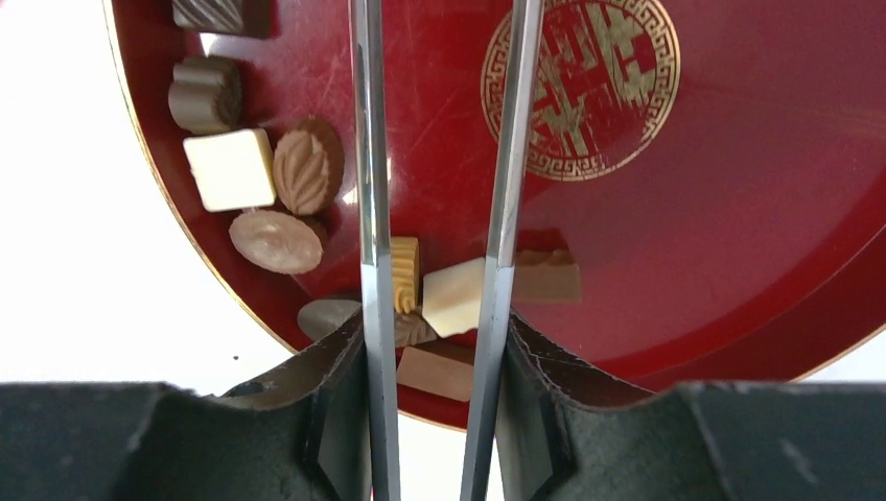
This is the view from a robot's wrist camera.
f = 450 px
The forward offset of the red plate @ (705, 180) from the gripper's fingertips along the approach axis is 51 millimetres.
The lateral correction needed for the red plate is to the right.
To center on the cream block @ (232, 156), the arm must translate left.
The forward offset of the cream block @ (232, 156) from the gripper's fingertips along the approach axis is 45 millimetres.
